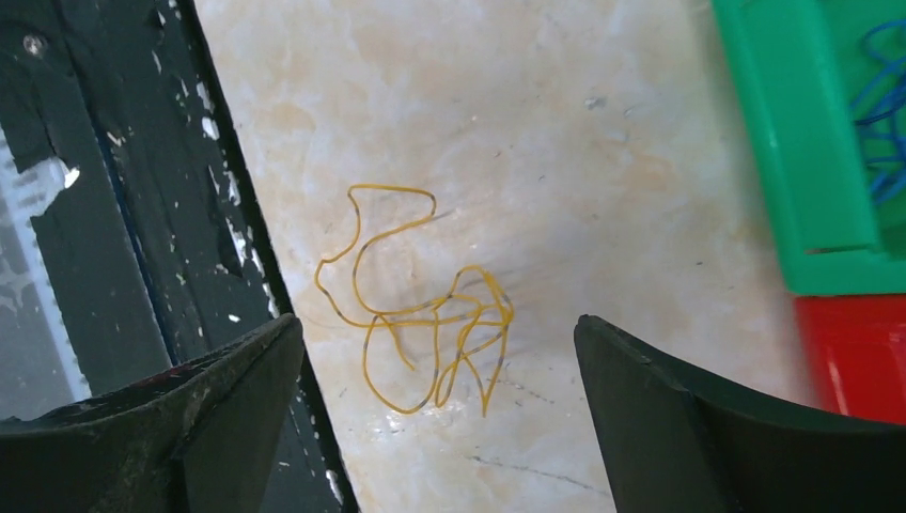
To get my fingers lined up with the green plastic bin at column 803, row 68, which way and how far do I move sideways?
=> Right 4.7 inches.
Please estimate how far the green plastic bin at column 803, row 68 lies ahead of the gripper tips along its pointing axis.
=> 2.5 inches.
